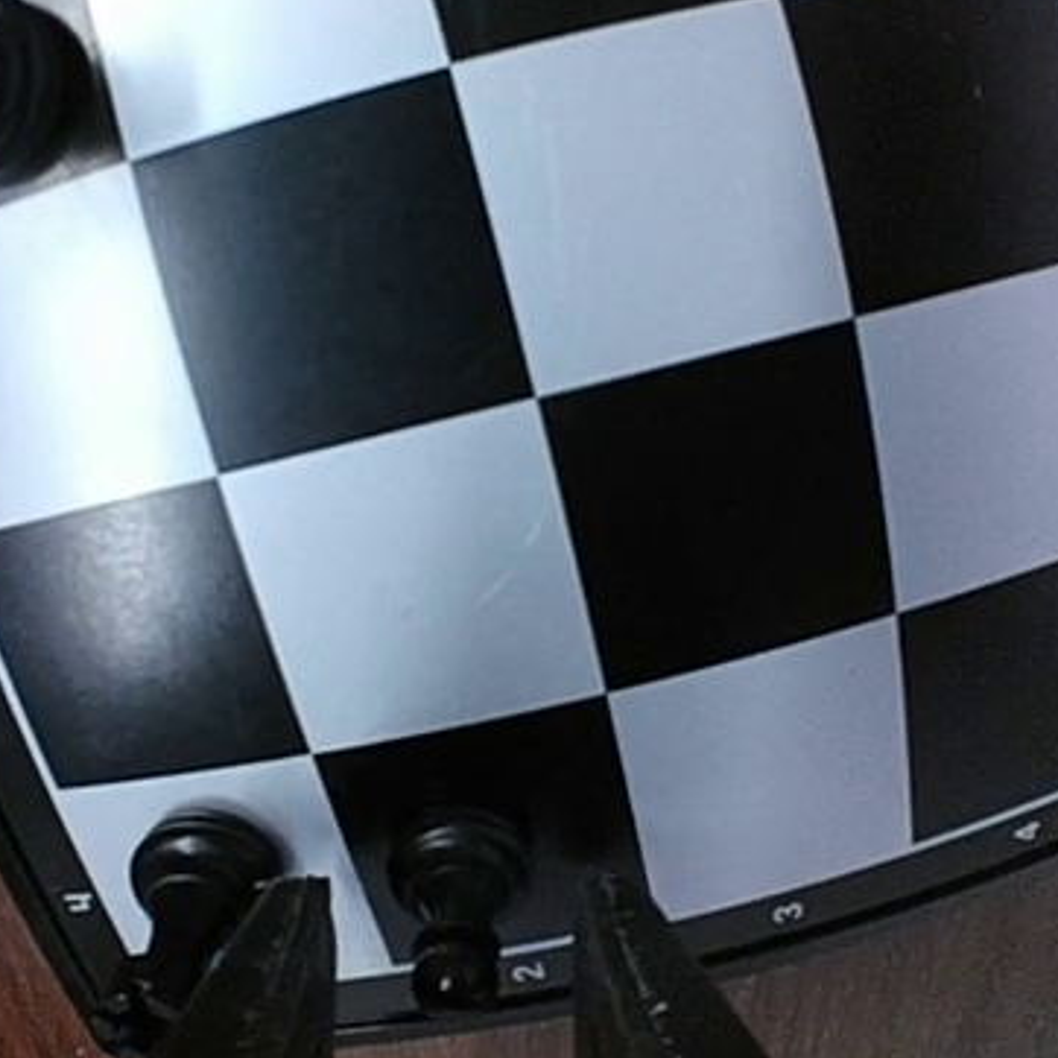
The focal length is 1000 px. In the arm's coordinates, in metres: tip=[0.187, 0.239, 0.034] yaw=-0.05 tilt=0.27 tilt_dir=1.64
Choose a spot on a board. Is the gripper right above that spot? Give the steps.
Board: pixel (661, 346)
Spot straight below the gripper: (455, 930)
Offset right in the image ≈ 0.020 m
Offset up in the image ≈ 0.059 m
Image right, in the arm's axes = (cos(yaw), sin(yaw)) = (cos(-0.05), sin(-0.05)) = (0.999, -0.050)
Image up, in the arm's axes = (-sin(yaw), cos(yaw)) = (0.050, 0.999)
Move = offset right × image right + offset up × image up = 0.020 × (0.999, -0.050) + 0.059 × (0.050, 0.999) = (0.023, 0.058) m
New position = tip + move = (0.187, 0.239) + (0.023, 0.058) = (0.210, 0.297) m
Distance to move = √(0.023² + 0.058²) = 0.062 m
Lined up (within 0.02 m)? 0.062 ≥ 0.02, so no
